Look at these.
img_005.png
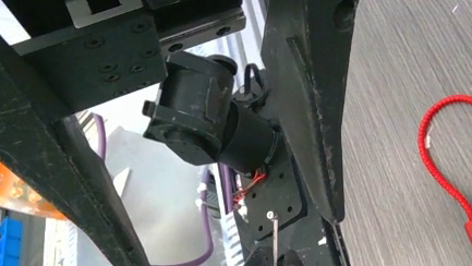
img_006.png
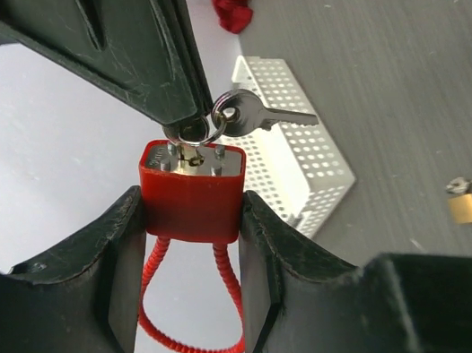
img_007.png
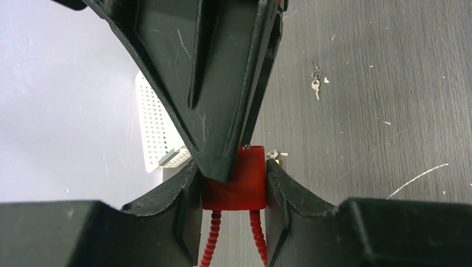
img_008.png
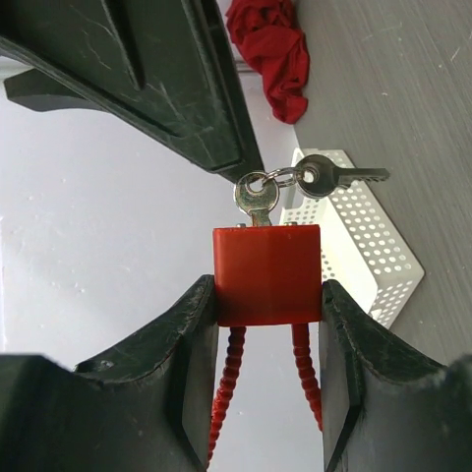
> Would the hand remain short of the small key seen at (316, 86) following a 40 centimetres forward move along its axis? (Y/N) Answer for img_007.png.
N
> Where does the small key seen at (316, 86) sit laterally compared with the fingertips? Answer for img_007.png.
right: 12.7 centimetres
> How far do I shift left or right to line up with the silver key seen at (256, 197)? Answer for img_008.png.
left: 0.2 centimetres
